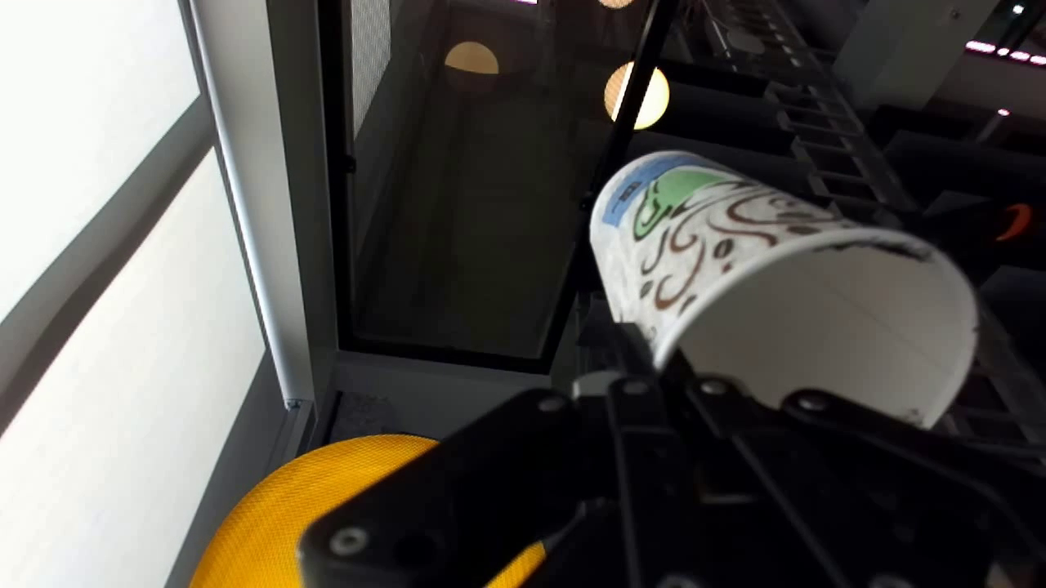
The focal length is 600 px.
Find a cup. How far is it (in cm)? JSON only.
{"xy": [719, 224], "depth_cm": 15.4}
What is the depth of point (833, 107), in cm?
342.5
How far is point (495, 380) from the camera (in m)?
1.805
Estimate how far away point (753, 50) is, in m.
3.655
